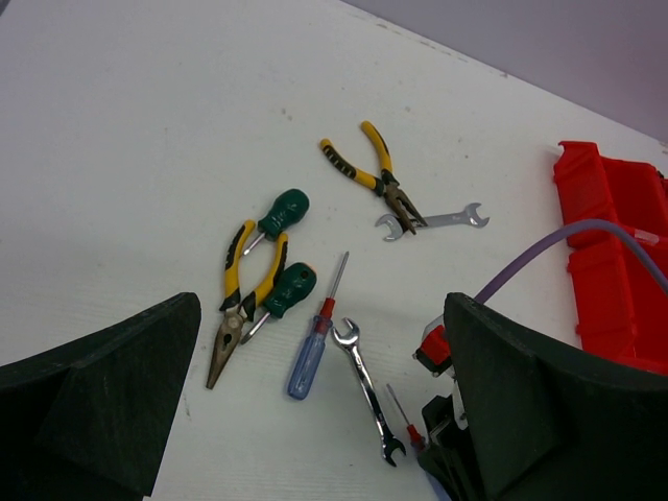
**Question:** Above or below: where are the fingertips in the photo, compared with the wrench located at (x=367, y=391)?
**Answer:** The fingertips appear above the wrench located at (x=367, y=391) in the photo.

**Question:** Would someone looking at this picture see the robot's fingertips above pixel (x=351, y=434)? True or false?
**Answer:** True.

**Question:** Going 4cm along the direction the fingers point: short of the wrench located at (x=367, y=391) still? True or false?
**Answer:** True.

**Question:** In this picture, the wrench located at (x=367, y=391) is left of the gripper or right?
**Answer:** Confirmed: right.

